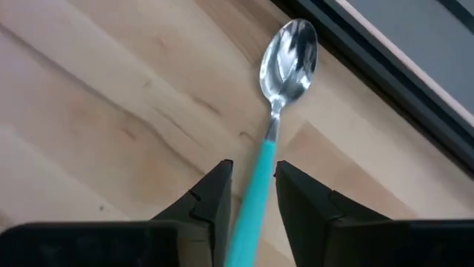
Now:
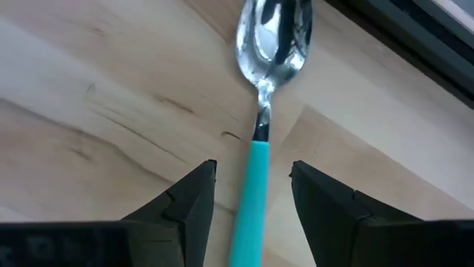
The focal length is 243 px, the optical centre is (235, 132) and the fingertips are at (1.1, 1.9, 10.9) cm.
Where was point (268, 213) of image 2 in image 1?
[267, 208]
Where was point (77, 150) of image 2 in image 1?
[125, 130]
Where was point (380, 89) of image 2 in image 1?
[363, 119]
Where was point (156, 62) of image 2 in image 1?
[199, 73]
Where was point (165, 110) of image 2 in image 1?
[200, 109]
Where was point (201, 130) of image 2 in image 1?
[224, 129]
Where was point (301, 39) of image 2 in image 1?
[308, 68]
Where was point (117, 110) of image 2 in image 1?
[163, 104]
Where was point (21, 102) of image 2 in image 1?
[94, 87]
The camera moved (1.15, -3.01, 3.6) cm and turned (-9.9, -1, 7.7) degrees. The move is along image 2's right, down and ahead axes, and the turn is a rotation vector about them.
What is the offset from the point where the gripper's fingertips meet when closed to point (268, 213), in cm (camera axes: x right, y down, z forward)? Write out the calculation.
Same point in image 1: (267, 208)
Lens distortion: small
Without the rotation = (267, 208) rotated by (9.9, 1, -7.7) degrees = (277, 159)
Disparity in y = 159 - 213 = -54 px
Pixels from centre = 159 - 132 = 27 px
Depth = (focal length * move down - pixels from centre * move ahead) / disparity = (243 * (-3.01) - 27 * 3.6) / (-54) = (-731.43 - 97.2) / (-54) = -828.63 / (-54) = 15.3 cm
Right of the camera = (x - centre x) * depth / focal length = (268 - 235) * 15.3 / 243 = 2.1 cm
Down from the camera = (y - centre y) * depth / focal length = (213 - 132) * 15.3 / 243 = 5.1 cm
From the fingertips = (right, down, depth) - fingertips = (2.1, 5.1, 15.3) - (1.1, 1.9, 10.9) = (1.0, 3.2, 4.4) cm
Between the fingers? no
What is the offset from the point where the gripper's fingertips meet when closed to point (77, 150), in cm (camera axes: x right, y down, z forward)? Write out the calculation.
Same point in image 1: (125, 130)
Lens distortion: small
Without the rotation = (125, 130) rotated by (9.9, 1, -7.7) degrees = (127, 103)
Disparity in x = 127 - 77 = 50 px
Pixels from centre = 127 - 235 = -108 px
Depth = (focal length * move right - pixels from centre * move ahead) / disparity = (243 * 1.15 - (-108) * 3.6) / 50 = (279.45 - (-388.8)) / 50 = 668.25 / 50 = 13.4 cm
Right of the camera ≈ -8.9 cm
Down from the camera ≈ 1.0 cm
From the fingertips = (right, down, depth) - fingertips = (-8.9, 1.0, 13.4) - (1.1, 1.9, 10.9) = (-10.0, -0.9, 2.5) cm
Between the fingers? no
